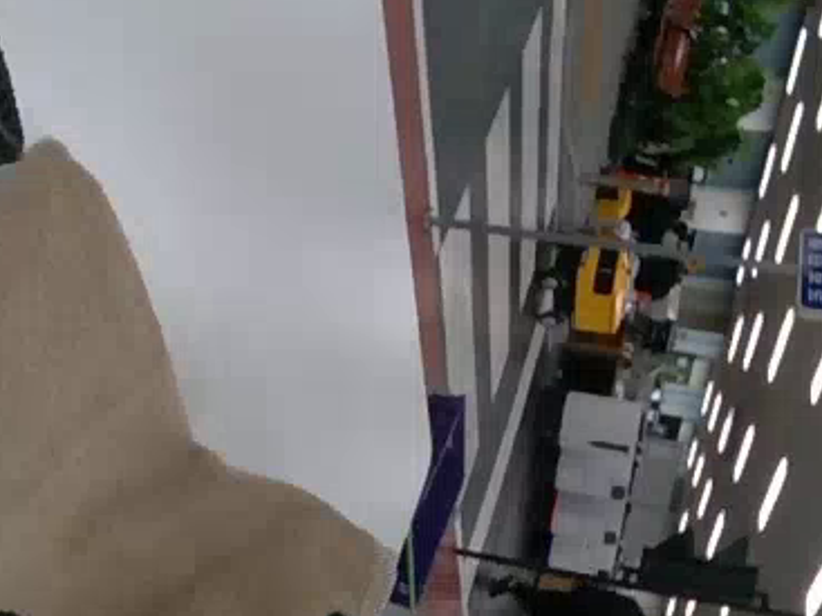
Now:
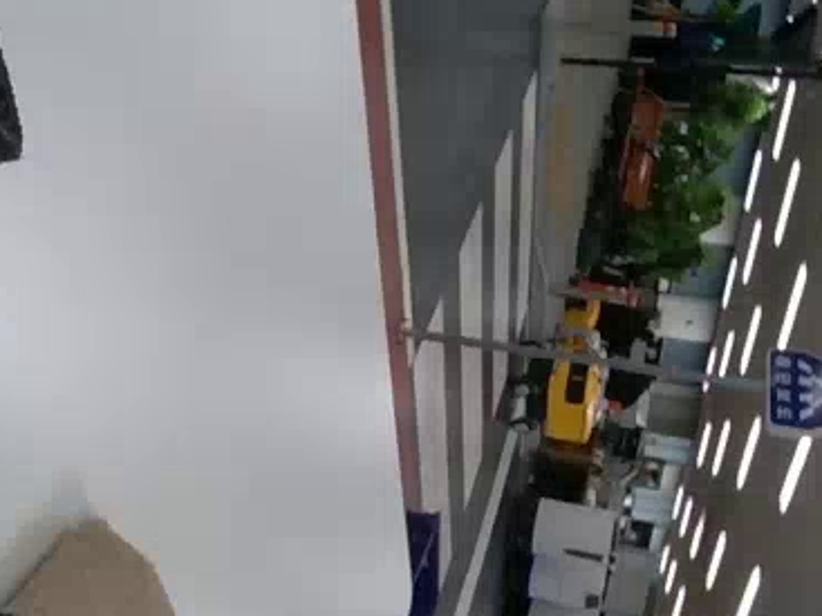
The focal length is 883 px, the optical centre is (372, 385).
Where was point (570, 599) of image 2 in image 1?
[595, 489]
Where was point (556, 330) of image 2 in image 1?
[586, 221]
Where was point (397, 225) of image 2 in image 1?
[422, 109]
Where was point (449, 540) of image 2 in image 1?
[475, 431]
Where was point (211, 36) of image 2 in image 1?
out of view
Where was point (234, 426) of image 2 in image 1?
[251, 252]
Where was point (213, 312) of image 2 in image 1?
[227, 134]
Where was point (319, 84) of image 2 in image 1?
out of view
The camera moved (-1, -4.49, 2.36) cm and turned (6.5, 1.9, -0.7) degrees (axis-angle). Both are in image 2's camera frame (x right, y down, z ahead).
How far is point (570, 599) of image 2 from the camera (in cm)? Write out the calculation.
In image 1: (595, 489)
Lens distortion: small
Without the rotation = (595, 489) rotated by (-6.5, -1.9, 0.7) degrees = (566, 594)
Shift in y = 594 − 599 = -5 px, too small to triangulate
Estimated depth ≈ 896.4 cm
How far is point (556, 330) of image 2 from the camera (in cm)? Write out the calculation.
In image 1: (586, 221)
Lens distortion: small
Without the rotation = (586, 221) rotated by (-6.5, -1.9, 0.7) degrees = (554, 326)
Shift in y = 326 − 330 = -4 px, too small to triangulate
Estimated depth ≈ 895.8 cm
